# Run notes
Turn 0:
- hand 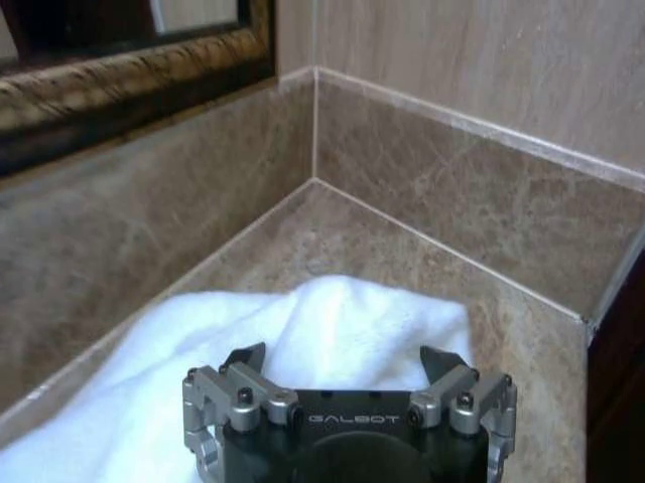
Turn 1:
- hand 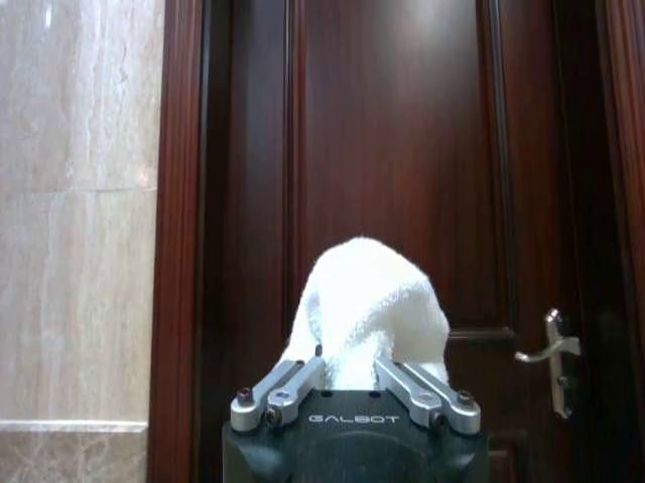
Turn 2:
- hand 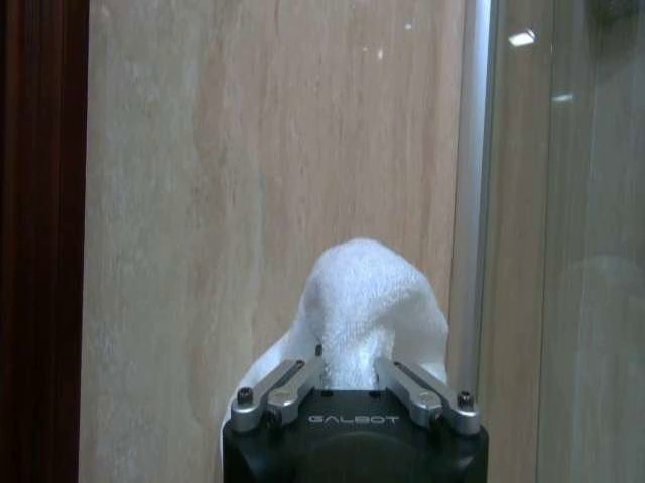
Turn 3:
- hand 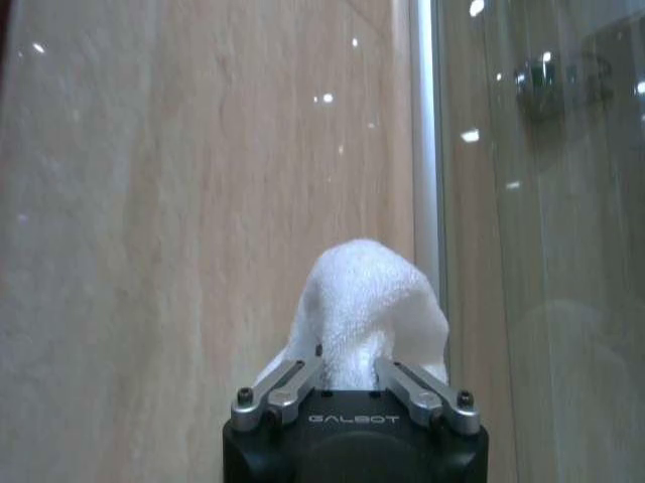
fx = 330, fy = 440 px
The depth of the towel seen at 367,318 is 0.164 m.
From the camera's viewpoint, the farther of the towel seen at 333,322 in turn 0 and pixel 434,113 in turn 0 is pixel 434,113 in turn 0.
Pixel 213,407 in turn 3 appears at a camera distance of 0.303 m.
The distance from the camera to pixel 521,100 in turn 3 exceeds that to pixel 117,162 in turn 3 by 0.240 m.
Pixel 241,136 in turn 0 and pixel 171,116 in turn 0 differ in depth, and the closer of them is pixel 171,116 in turn 0.
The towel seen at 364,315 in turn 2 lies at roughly 0.166 m from the camera.
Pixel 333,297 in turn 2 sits 0.173 m from the camera.
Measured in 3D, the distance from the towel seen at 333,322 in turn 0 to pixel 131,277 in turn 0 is 0.212 m.
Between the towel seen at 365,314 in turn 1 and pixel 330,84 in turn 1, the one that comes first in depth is the towel seen at 365,314 in turn 1.
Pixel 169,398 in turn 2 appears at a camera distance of 0.286 m.
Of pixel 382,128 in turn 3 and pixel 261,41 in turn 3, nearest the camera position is pixel 261,41 in turn 3.
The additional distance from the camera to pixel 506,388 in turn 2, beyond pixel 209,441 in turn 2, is 0.211 m.
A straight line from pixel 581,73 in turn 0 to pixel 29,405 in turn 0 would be 0.506 m long.
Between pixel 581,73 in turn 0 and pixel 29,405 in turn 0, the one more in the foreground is pixel 29,405 in turn 0.
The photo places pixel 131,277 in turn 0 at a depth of 0.299 m.
